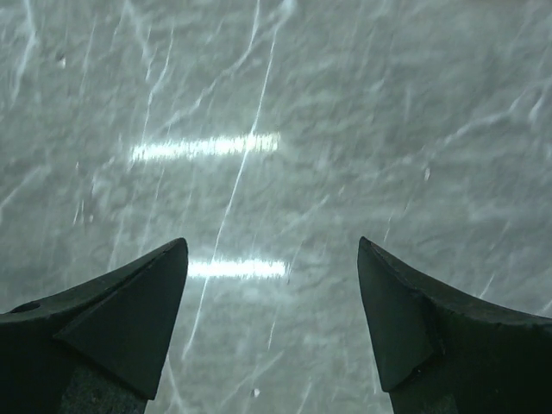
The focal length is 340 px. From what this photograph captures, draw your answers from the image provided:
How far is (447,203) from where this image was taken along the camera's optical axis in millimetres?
282

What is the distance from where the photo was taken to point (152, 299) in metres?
0.110

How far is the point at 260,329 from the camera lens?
1.073 ft

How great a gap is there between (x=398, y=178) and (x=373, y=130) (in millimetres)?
46

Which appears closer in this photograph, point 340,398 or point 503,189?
point 503,189

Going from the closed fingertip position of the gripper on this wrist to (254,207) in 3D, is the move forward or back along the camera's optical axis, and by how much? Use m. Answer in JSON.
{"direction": "forward", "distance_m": 0.166}

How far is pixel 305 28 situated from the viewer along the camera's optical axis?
289mm

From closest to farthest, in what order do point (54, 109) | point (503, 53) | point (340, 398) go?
point (503, 53)
point (340, 398)
point (54, 109)

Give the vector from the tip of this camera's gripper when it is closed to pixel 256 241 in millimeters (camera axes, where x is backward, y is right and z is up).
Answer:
(-169, -19, -16)

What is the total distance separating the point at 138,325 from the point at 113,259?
286 millimetres

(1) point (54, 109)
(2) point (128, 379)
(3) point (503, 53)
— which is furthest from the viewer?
(1) point (54, 109)

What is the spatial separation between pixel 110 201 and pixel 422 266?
30.6 cm

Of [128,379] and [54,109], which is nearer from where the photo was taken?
[128,379]

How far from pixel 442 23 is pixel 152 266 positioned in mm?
285

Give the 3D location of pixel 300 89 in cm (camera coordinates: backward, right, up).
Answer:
(-29.5, 1.5, 10.1)

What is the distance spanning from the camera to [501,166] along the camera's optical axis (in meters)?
0.271

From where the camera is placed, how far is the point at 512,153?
0.268m

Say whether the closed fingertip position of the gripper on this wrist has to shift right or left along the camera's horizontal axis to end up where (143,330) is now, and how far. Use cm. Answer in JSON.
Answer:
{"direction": "left", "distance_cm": 3.7}

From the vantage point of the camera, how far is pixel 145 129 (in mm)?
328

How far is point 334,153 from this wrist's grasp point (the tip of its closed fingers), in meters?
0.167

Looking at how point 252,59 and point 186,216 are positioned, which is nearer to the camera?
point 252,59

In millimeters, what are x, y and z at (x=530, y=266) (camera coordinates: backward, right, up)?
(-274, 202, -51)

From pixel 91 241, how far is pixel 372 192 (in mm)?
289

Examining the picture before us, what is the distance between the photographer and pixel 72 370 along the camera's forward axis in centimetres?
7.0

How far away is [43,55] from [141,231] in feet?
0.674

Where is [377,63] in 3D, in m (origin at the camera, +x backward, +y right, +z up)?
(-0.281, 0.079, 0.118)

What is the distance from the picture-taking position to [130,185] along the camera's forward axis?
1.109 feet
